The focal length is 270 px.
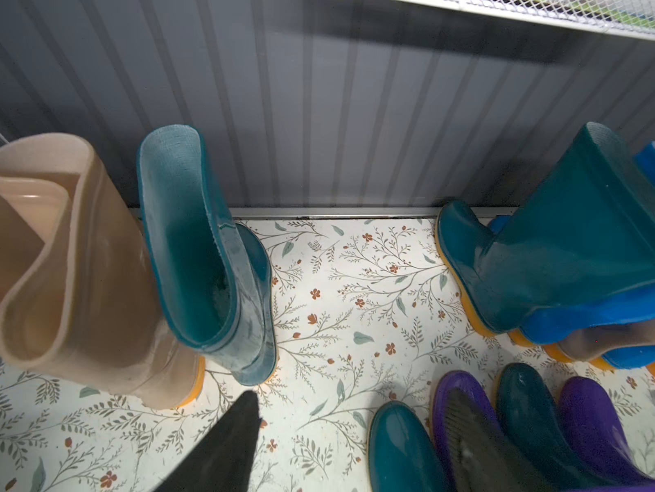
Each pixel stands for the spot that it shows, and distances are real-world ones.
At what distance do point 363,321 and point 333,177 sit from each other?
0.820 ft

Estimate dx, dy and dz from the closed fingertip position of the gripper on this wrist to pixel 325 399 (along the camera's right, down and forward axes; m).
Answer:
(-0.009, 0.142, 0.274)

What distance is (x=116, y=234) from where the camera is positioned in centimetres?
21.0

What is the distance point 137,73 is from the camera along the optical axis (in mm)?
362

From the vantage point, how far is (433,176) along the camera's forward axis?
52.9cm

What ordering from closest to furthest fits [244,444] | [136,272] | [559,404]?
[244,444] < [136,272] < [559,404]

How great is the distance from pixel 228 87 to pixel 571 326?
55.3 centimetres

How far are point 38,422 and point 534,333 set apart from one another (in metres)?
0.65

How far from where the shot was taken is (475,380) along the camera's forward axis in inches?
14.00

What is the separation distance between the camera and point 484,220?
56.5cm

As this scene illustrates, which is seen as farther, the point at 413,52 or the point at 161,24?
the point at 413,52

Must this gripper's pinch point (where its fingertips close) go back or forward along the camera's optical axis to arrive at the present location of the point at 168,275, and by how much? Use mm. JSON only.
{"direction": "forward", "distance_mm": 72}

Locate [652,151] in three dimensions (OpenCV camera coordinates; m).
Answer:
(0.350, -0.095, 0.266)

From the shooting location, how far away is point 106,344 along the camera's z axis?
177 millimetres

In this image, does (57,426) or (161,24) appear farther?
(57,426)

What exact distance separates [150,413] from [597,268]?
0.52 meters

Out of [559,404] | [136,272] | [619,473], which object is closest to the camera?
[136,272]

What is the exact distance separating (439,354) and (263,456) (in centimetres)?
27.0

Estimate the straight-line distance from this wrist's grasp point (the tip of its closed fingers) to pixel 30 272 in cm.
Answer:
17.6

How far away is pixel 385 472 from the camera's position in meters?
0.30

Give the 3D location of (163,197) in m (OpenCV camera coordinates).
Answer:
(-0.120, -0.033, 0.215)

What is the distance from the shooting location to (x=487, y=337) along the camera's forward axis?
42.6cm

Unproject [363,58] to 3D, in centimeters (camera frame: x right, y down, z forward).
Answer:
(4.8, -22.8, 35.4)

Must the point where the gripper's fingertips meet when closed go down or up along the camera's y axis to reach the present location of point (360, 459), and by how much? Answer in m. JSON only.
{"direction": "down", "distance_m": 0.196}

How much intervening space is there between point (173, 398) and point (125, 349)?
0.484ft

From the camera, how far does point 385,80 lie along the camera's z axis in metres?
0.38
